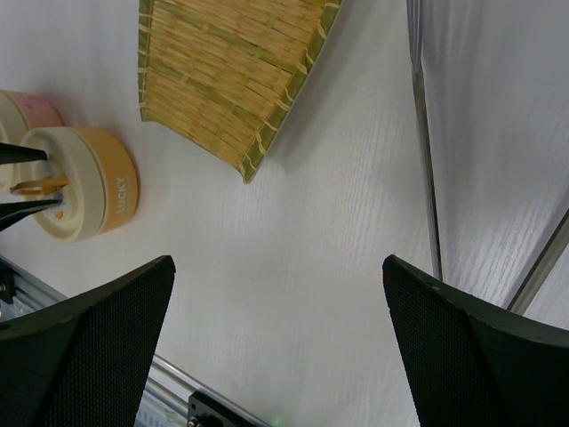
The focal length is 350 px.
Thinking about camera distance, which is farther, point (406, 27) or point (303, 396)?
point (303, 396)

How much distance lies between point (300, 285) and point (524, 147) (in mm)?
189

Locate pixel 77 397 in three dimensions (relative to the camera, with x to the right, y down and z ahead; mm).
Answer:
(-49, 43, 82)

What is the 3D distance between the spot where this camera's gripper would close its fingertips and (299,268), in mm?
151

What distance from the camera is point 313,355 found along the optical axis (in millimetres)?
313

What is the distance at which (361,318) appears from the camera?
28.0 cm

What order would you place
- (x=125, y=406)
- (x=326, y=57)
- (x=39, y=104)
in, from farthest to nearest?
(x=39, y=104)
(x=326, y=57)
(x=125, y=406)

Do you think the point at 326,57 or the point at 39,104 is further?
the point at 39,104

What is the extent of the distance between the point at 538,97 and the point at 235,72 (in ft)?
0.65

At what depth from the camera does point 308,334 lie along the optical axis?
310 millimetres

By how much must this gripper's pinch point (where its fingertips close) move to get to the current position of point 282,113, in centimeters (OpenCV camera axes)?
(0.2, -8.9, 8.4)

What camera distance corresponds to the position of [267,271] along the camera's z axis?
315 mm

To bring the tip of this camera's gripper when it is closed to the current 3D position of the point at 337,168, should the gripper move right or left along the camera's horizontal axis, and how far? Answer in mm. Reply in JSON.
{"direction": "right", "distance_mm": 43}

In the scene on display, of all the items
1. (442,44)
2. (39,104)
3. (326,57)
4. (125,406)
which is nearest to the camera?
(125,406)

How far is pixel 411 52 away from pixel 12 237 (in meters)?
0.64

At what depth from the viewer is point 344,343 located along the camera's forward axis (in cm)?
29.4

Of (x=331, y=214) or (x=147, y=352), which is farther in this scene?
(x=331, y=214)

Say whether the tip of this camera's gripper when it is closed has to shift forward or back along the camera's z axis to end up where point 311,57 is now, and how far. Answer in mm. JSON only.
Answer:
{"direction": "forward", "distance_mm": 65}

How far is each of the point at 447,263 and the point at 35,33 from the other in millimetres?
494

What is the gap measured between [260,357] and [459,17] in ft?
1.05

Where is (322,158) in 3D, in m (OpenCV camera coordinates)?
(0.029, -0.043, 0.263)

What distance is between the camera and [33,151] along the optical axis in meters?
0.32

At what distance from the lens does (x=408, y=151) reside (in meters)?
0.23

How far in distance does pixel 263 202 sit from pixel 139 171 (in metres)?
0.15

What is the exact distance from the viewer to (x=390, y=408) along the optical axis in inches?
11.30

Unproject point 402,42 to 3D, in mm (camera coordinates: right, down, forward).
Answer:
(74, -110, 217)

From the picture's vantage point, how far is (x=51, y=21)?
37.8cm
